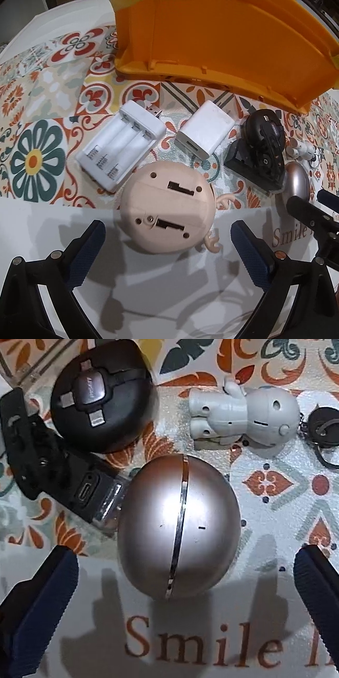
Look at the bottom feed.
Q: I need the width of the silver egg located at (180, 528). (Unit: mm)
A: ~50 millimeters
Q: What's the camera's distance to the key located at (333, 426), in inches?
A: ~5.6 inches
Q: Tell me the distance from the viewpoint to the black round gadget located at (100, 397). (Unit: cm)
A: ~14.0 centimeters
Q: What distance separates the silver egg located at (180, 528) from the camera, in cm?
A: ~12.2 centimeters
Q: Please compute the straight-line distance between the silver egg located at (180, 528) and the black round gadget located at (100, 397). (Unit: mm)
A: ~69 millimeters
